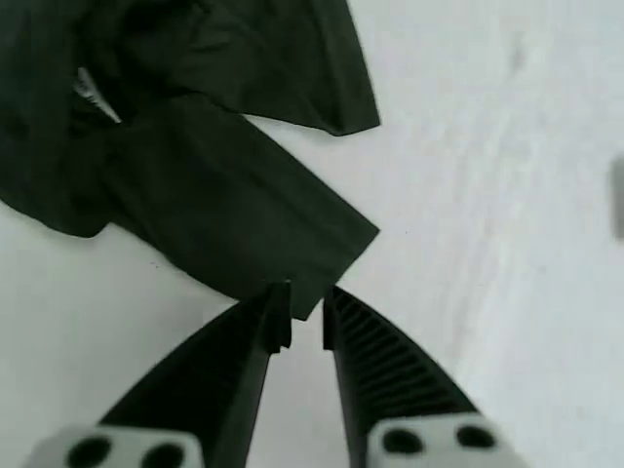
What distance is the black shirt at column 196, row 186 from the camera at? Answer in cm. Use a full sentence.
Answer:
In camera coordinates, the black shirt at column 196, row 186 has a depth of 22.3 cm.
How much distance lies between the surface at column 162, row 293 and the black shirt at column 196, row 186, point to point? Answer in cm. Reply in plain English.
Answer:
Straight-line distance, the surface at column 162, row 293 to the black shirt at column 196, row 186: 6.2 cm.
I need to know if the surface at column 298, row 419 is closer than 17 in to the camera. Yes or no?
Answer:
Yes
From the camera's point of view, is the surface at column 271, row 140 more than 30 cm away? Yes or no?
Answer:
No
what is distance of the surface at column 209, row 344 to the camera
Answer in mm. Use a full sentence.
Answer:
From the lens, the surface at column 209, row 344 is about 103 mm away.
